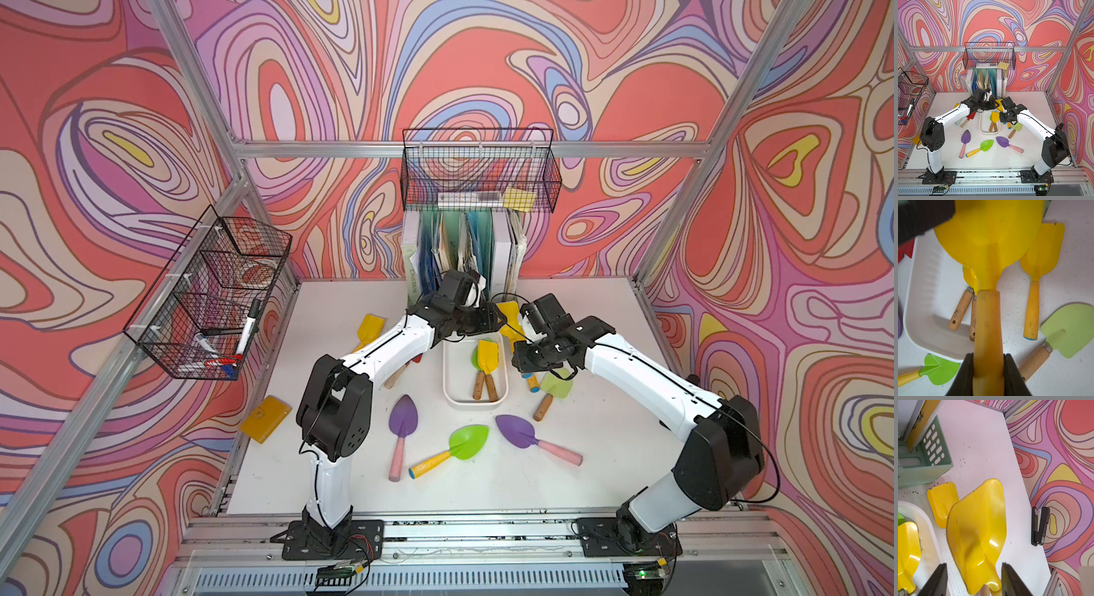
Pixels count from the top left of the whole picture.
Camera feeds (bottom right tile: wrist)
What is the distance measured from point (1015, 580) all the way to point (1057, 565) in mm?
692

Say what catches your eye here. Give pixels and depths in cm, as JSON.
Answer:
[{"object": "black stapler", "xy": [1039, 525], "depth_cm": 55.5}]

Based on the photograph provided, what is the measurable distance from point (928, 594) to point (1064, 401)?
25.29 inches

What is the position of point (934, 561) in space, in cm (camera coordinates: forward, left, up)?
(19.4, 10.2, -9.9)

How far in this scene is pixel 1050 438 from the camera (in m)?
0.558

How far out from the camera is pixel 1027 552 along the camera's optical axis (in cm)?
50.0

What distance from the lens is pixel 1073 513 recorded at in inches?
22.51

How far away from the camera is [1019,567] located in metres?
0.445

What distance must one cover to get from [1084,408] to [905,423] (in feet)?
1.812

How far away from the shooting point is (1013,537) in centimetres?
45.5

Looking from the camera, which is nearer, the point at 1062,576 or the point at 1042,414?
the point at 1042,414

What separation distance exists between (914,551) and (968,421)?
370 millimetres

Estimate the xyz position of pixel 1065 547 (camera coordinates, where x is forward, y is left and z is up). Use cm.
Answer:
(62.1, -29.5, -20.4)

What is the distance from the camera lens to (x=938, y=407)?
0.515ft

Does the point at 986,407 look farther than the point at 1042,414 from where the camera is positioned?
No

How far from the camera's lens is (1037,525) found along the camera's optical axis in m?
0.562

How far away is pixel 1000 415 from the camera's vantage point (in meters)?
0.547

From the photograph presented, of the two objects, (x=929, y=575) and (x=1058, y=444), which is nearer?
(x=929, y=575)
